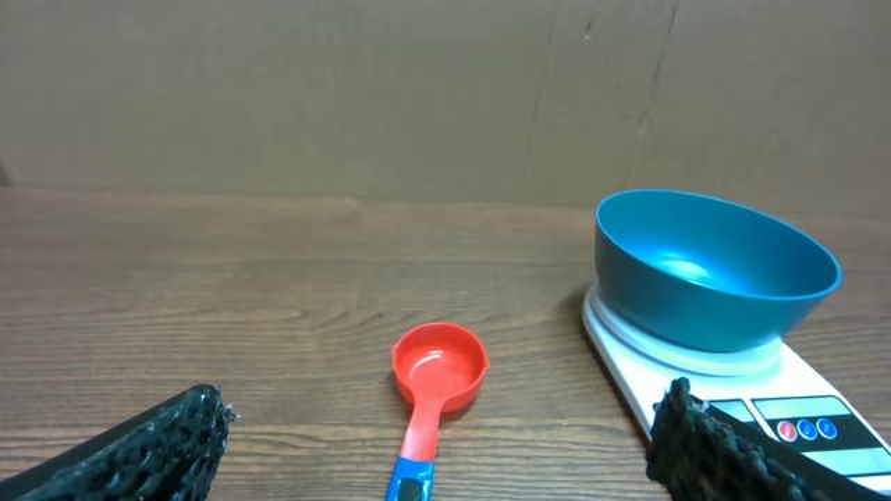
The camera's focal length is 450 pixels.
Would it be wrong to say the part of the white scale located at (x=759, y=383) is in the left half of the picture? yes
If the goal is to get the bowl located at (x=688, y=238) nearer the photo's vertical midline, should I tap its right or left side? right
